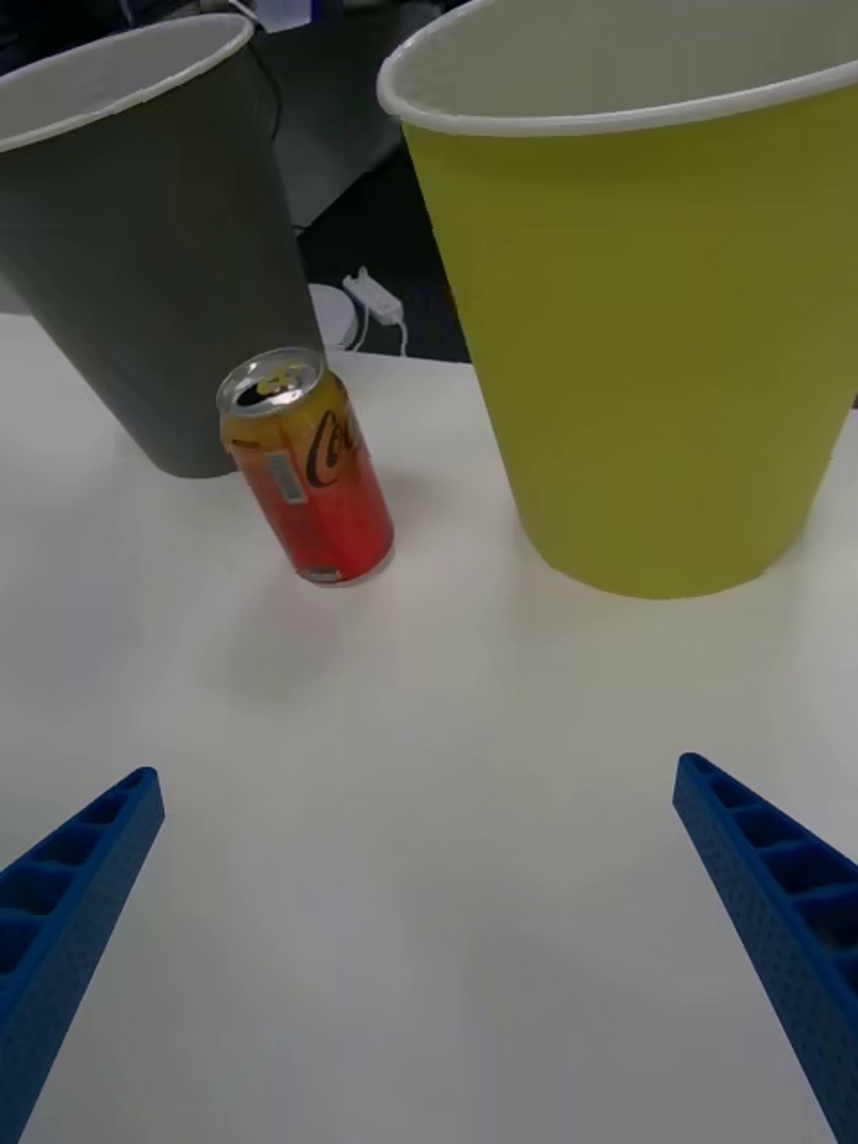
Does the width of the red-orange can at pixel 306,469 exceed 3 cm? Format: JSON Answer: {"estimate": true}
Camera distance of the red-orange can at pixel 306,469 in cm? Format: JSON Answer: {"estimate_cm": 33.8}
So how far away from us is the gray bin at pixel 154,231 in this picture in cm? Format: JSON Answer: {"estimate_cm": 37.4}
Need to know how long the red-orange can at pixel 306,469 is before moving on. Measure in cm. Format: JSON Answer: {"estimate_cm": 13.0}
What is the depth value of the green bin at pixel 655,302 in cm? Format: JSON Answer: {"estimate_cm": 22.4}
